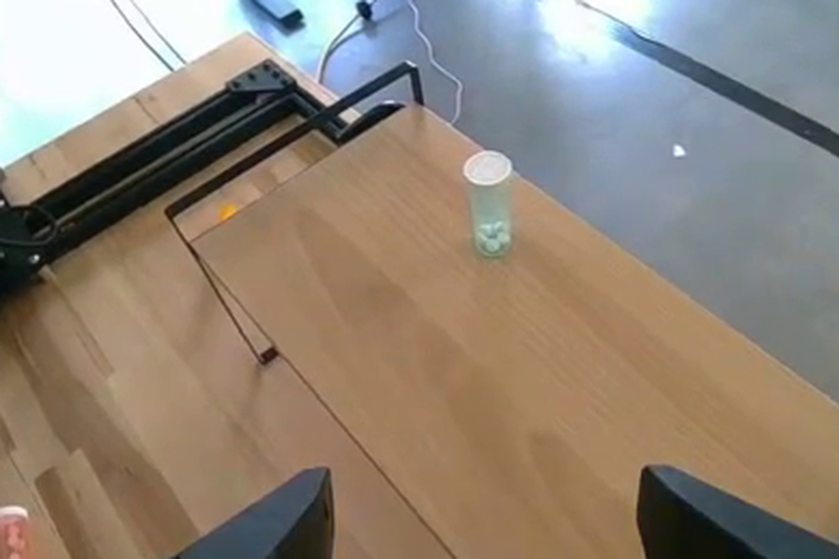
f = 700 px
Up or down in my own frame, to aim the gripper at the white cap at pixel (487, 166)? up
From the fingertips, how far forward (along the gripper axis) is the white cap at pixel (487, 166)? 0.310 meters
